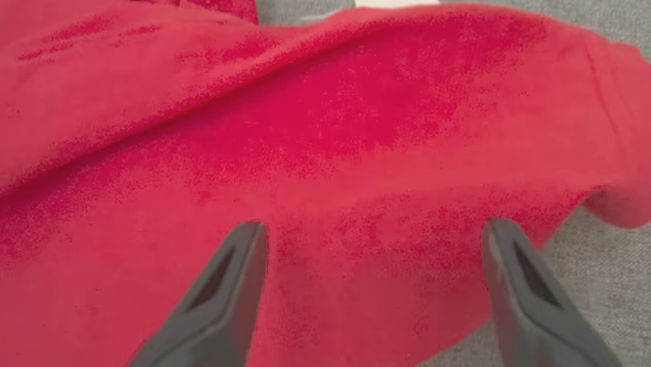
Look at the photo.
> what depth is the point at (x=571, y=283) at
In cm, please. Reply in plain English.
From where the picture was taken, the point at (x=571, y=283) is about 14.5 cm away.
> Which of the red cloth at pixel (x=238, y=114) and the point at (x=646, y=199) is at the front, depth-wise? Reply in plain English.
Comparing the red cloth at pixel (x=238, y=114) with the point at (x=646, y=199), the nearer to the camera is the point at (x=646, y=199).
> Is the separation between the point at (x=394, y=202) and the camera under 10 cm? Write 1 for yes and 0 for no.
0
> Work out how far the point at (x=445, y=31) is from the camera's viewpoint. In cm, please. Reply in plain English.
The point at (x=445, y=31) lies at roughly 14.8 cm from the camera.
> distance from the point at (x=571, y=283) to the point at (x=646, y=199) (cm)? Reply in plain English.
The straight-line distance between the point at (x=571, y=283) and the point at (x=646, y=199) is 3.1 cm.
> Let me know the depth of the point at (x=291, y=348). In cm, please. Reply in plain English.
Relative to the camera, the point at (x=291, y=348) sits at a depth of 14.4 cm.
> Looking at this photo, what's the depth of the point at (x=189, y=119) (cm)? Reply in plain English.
Looking through the camera, the point at (x=189, y=119) is about 16.2 cm away.
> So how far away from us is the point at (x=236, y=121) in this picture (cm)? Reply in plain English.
The camera sees the point at (x=236, y=121) at a depth of 15.9 cm.
